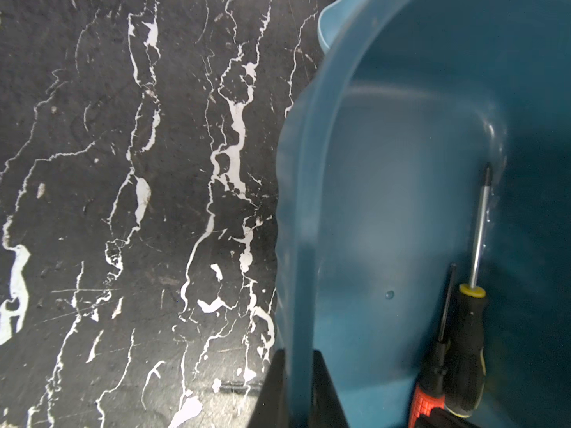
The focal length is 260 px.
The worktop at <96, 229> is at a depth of 16.6 centimetres.
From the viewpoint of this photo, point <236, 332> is 17.4 centimetres away.
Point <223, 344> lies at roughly 17.2 centimetres from the camera.
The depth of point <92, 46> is 17.2 centimetres.
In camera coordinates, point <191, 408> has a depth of 16.8 centimetres.
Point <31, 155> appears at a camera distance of 16.4 centimetres.
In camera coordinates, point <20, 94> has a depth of 16.5 centimetres.
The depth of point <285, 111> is 18.8 centimetres.
